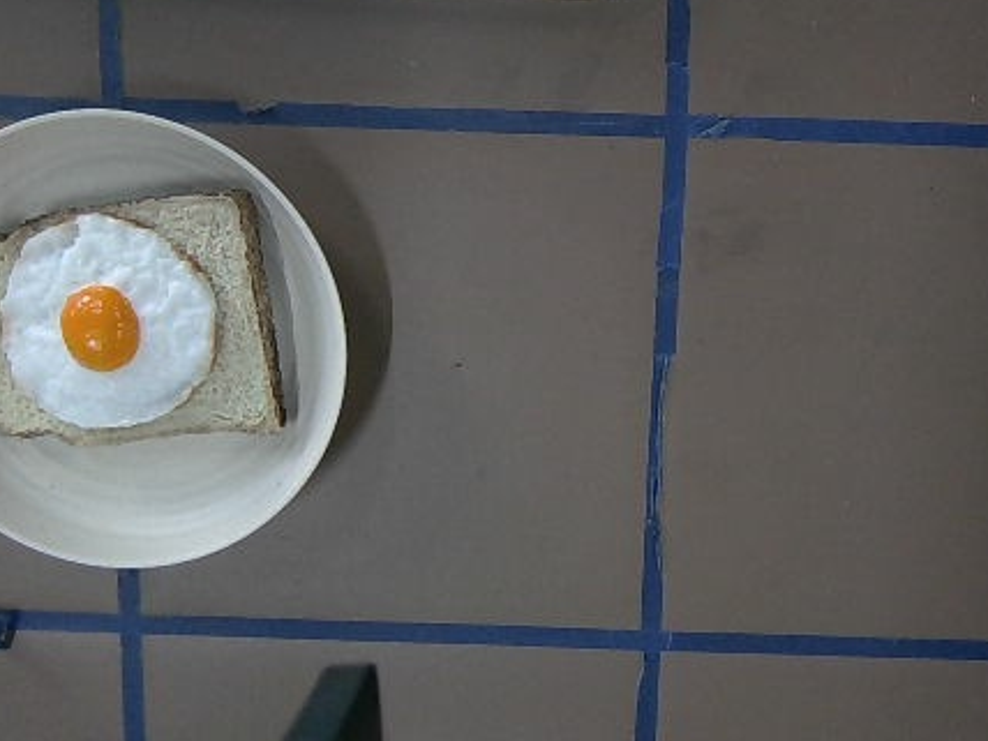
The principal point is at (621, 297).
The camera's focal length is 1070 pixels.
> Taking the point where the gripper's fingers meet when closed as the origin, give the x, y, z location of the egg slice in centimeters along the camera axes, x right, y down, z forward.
(-22.7, -5.3, 28.8)
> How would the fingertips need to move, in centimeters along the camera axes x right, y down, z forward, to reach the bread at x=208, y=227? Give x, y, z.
(-18.6, -8.8, 29.5)
